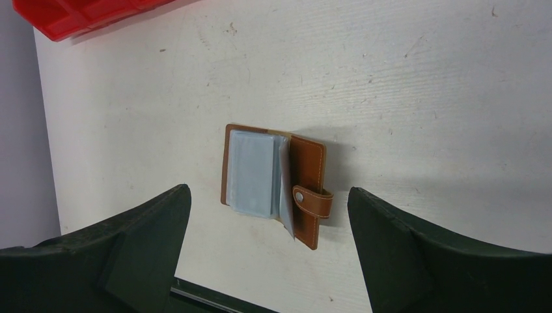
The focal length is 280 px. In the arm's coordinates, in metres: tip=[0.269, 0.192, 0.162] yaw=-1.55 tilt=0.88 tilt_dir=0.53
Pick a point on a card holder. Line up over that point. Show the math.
Card holder: at (275, 161)
Where the gripper would land: (350, 156)
Offset right in the image ≈ -0.079 m
Offset up in the image ≈ -0.009 m
Image right, in the arm's axes = (cos(yaw), sin(yaw)) = (cos(-1.55), sin(-1.55)) = (0.021, -1.000)
Image up, in the arm's axes = (-sin(yaw), cos(yaw)) = (1.000, 0.021)
Move = offset right × image right + offset up × image up = -0.079 × (0.021, -1.000) + (-0.009) × (1.000, 0.021) = (-0.011, 0.079) m
Target = tip + move = (0.269, 0.192) + (-0.011, 0.079) = (0.258, 0.271) m
Distance to move = √((-0.011)² + 0.079²) = 0.080 m
Lined up before the move (within 0.02 m)? 0.080 ≥ 0.02, so no
